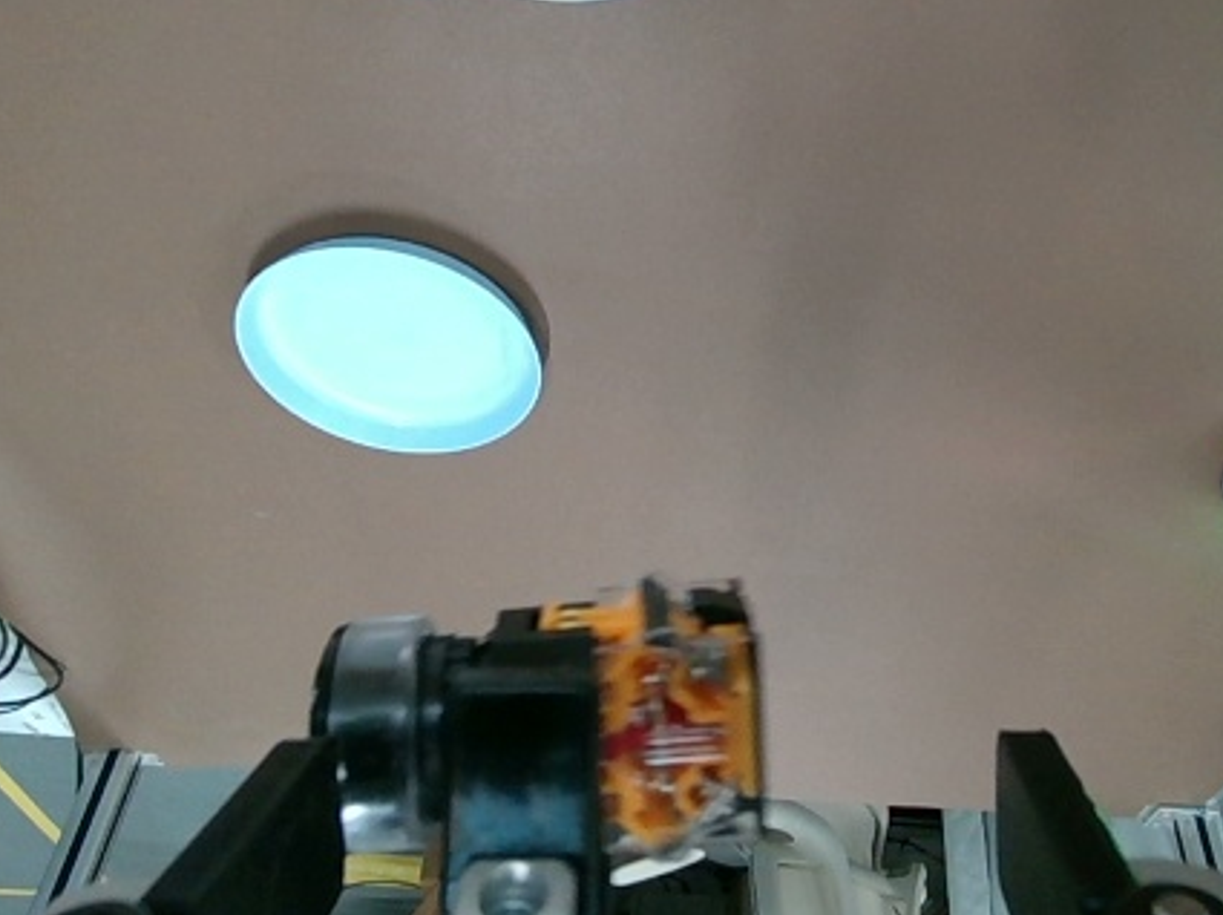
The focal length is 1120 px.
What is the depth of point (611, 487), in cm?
81.0
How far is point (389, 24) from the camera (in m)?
0.54
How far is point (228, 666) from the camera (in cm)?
102.3
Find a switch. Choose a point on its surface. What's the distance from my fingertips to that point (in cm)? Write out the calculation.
Where the fingertips would meet: at (669, 755), depth ~ 16.4 cm
Switch: at (657, 732), depth ~ 18.9 cm
Forward = object depth - fingertip depth = 18.9 - 16.4 = 2.5 cm
Right of the fingertips ~ -0.4 cm
Down from the fingertips ~ 0.5 cm
Straight-line distance = sqrt(forward**2 + right**2 + down**2) = sqrt(2.5**2 + (-0.4)**2 + 0.5**2) = 2.6 cm
